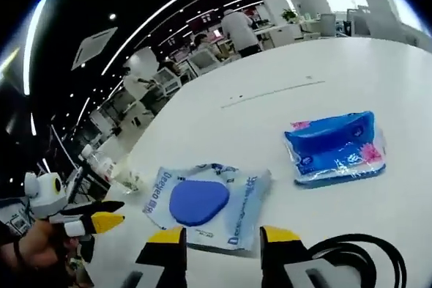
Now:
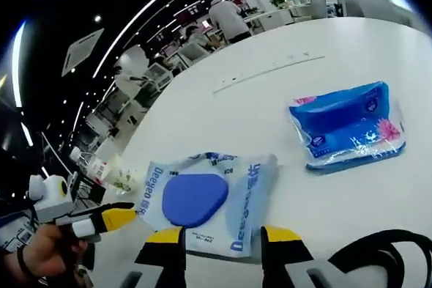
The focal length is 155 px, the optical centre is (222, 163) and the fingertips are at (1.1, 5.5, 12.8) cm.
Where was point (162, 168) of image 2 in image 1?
[171, 174]
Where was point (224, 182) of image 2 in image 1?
[226, 190]
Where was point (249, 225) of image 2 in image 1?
[244, 224]
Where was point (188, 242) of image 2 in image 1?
[191, 238]
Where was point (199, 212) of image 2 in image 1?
[202, 213]
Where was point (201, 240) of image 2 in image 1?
[203, 236]
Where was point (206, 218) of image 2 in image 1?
[208, 218]
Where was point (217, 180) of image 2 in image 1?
[219, 187]
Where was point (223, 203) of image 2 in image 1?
[224, 206]
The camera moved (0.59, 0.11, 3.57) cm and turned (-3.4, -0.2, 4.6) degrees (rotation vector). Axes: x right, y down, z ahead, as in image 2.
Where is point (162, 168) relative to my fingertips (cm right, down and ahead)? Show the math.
Match in image 1: (171, 174)
Lens distortion: small
Without the rotation = (171, 174) rotated by (3.4, 0.2, -4.6) degrees = (172, 169)
Parallax in x = 172 - 162 = 10 px
Pixels from centre = 172 - 222 = -50 px
Depth = (focal length · move right - pixels from centre · move ahead) / parallax = (155 · 0.59 - (-50) · 3.57) / 10 = (91.45 - (-178.5)) / 10 = 269.95 / 10 = 27.0 cm
Right of the camera ≈ -10.8 cm
Down from the camera ≈ 1.0 cm
From the fingertips = (right, down, depth) - fingertips = (-10.8, 1.0, 27.0) - (1.1, 5.5, 12.8) = (-11.9, -4.5, 14.2) cm
Is that point where the fingertips would close? no
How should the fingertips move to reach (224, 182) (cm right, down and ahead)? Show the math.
Match in image 1: (226, 190)
Lens distortion: small
Without the rotation = (226, 190) rotated by (3.4, 0.2, -4.6) degrees = (228, 180)
Parallax in x = 228 - 224 = 4 px, too small to triangulate
Depth by eye ≈ 17.5 cm
Right of the camera = (x - centre x) · depth / focal length = (224 - 222) · 17.5 / 155 = 0.2 cm
Down from the camera = (y - centre y) · depth / focal length = (182 - 163) · 17.5 / 155 = 2.1 cm
From the fingertips = (right, down, depth) - fingertips = (0.2, 2.1, 17.5) - (1.1, 5.5, 12.8) = (-0.9, -3.4, 4.7) cm
Is that point where the fingertips would close? no
